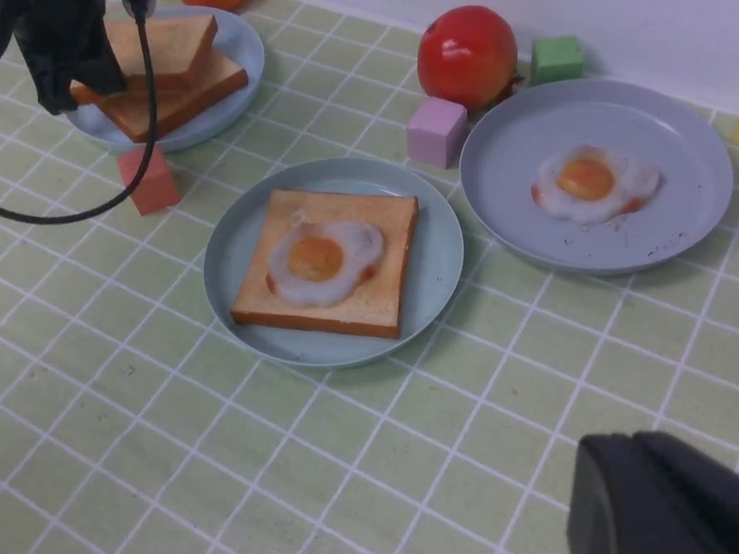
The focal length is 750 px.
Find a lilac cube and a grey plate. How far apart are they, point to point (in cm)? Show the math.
Lilac cube: at (435, 126), depth ≈ 56.8 cm
Grey plate: at (611, 114), depth ≈ 58.8 cm
Offset in the image plane ≈ 14.1 cm
Depth offset = 58.8 − 56.8 = 2.0 cm
Total distance = √(offset in the image plane² + depth offset²) = √(14.1² + 2.0²) = 14.2 cm
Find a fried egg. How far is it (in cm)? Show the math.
Pixel: (593, 186)
Edges: (538, 171), (647, 201)
Span in the image = √((647 − 538)² + (201 − 171)²) = 113 px
Actual span ≈ 7.9 cm
Distance from the camera = focal length × actual span ÷ span in the image = 750 × 7.9 ÷ 113 = 52.4 cm
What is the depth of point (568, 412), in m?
0.460
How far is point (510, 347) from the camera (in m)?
0.491
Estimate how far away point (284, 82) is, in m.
0.676
